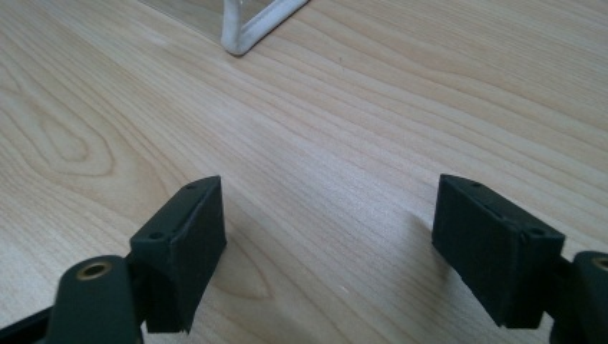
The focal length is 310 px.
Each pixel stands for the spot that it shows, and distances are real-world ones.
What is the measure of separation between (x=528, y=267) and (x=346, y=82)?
0.104m

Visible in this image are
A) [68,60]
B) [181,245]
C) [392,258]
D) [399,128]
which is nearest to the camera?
[181,245]

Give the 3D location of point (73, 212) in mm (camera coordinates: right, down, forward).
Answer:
(-82, 15, 110)

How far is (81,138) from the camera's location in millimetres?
126

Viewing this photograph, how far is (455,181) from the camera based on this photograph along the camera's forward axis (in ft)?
0.274

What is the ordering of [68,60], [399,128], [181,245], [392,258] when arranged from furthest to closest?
[68,60], [399,128], [392,258], [181,245]

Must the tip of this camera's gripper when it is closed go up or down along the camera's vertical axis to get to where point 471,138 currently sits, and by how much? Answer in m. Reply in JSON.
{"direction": "up", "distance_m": 0.020}

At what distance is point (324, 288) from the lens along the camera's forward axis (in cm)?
9.8

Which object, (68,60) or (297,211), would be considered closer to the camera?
(297,211)

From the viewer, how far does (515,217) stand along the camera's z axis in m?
0.065

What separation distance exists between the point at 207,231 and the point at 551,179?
0.410 ft

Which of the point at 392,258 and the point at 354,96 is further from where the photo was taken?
the point at 354,96

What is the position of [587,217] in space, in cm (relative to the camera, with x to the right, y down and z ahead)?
(10.1, 1.6, 11.0)

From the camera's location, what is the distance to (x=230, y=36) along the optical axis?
0.146m

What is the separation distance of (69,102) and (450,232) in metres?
0.159

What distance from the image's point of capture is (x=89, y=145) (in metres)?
0.125

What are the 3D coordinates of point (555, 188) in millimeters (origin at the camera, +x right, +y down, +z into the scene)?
(94, 6, 115)

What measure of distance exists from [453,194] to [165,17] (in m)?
0.167

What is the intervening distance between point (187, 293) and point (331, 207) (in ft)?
0.193

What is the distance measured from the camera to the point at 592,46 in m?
0.155

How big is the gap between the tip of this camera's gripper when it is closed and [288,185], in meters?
0.015

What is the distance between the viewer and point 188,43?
0.155 meters

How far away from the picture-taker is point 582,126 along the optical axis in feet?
0.426

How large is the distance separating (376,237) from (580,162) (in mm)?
89

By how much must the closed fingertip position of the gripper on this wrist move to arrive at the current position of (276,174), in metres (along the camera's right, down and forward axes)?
(-0.019, -0.006, 0.006)

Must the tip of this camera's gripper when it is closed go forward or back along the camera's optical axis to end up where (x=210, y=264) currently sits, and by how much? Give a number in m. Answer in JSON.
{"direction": "back", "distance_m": 0.034}

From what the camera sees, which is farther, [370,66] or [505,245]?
[370,66]
